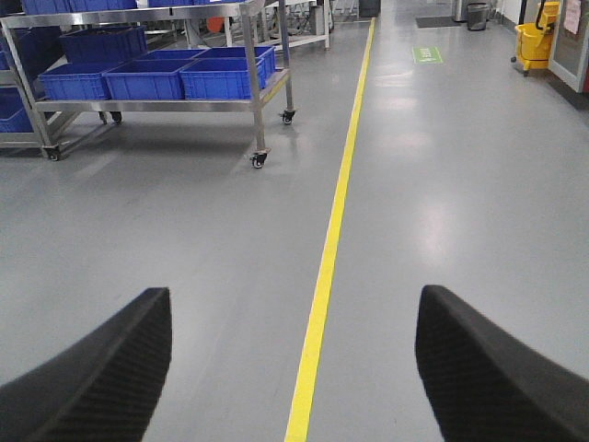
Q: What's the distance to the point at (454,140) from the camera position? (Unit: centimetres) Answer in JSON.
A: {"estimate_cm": 279.0}
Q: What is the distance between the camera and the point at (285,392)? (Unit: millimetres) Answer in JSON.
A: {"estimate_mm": 1310}
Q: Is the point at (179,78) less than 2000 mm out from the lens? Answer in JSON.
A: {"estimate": false}
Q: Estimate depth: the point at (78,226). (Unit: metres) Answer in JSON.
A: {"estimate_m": 2.237}
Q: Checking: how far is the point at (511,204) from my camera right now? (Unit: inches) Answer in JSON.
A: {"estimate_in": 83.1}
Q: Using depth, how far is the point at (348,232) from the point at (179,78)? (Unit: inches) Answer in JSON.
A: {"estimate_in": 53.4}
